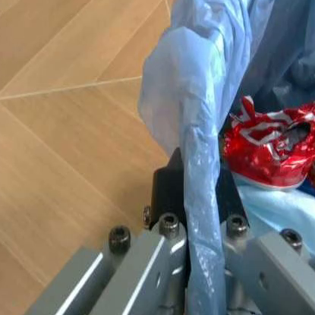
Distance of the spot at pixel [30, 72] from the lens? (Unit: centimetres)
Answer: 58.1 cm
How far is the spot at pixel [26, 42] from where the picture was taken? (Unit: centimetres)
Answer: 61.4 cm
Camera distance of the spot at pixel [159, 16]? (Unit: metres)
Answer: 0.670 m
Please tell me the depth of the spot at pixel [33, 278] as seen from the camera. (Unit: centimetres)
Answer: 39.6 cm
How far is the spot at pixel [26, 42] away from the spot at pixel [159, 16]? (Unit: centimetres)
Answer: 33.9 cm
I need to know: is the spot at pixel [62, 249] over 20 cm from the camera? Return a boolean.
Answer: true
